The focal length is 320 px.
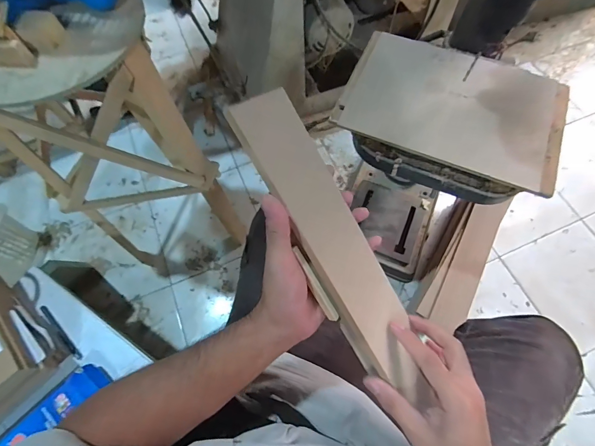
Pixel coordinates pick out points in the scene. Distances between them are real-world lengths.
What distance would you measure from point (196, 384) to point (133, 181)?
0.954 metres

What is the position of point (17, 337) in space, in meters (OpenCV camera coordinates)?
(-0.412, 0.167, 0.466)

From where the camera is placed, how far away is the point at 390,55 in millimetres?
497

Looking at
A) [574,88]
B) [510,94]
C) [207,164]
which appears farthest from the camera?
[574,88]

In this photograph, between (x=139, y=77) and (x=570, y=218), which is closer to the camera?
(x=139, y=77)

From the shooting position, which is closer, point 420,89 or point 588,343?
point 420,89

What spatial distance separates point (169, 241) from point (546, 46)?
1598 millimetres

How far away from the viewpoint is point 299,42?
833 millimetres

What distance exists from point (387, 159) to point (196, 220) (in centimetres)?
69.1

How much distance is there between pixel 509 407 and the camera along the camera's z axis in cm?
41.8

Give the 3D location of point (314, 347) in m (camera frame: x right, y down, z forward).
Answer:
(0.023, 0.173, 0.442)

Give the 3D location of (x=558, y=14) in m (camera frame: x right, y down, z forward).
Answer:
(1.056, -0.842, 1.283)

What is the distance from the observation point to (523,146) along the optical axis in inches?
17.63

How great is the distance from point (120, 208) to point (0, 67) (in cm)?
67.3

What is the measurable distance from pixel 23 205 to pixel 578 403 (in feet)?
5.405

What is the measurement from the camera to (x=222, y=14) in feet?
3.570

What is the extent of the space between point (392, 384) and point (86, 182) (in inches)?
22.85

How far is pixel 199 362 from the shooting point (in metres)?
0.281

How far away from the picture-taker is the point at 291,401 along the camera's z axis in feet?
1.280

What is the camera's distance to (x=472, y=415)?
26.2 centimetres

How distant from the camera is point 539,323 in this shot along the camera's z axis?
19.71 inches

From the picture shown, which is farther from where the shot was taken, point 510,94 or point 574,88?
point 574,88

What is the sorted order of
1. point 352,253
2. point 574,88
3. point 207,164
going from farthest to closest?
point 574,88 → point 207,164 → point 352,253
